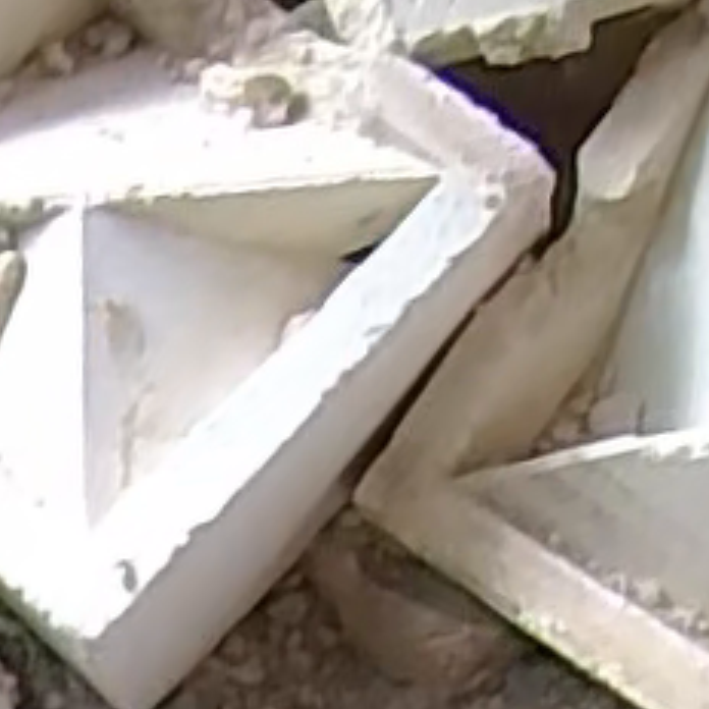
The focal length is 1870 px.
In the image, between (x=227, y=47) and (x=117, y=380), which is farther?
(x=227, y=47)

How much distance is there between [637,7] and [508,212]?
0.07 meters

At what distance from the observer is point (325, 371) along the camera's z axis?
0.53m

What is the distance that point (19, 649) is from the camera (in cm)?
59.5

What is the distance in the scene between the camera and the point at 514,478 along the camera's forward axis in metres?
0.57

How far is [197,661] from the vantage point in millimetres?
599

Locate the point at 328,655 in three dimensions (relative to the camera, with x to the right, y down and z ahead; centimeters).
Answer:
(-0.8, 9.8, 60.8)

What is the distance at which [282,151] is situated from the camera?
1.927 ft

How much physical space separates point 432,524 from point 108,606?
4.25 inches

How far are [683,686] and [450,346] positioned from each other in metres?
0.13

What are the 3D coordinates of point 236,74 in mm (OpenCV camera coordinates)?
(-38, -90, 606)

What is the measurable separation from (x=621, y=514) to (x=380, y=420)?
0.08 metres

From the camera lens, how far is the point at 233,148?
59.2cm

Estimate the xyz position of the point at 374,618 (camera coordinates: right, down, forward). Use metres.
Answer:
(0.006, 0.085, 0.598)

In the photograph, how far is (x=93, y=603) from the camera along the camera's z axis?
0.51 metres

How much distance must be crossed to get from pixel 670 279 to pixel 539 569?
4.09 inches

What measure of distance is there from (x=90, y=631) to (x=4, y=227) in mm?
135

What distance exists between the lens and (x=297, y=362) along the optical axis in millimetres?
538

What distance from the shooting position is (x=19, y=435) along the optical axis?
1.814 ft
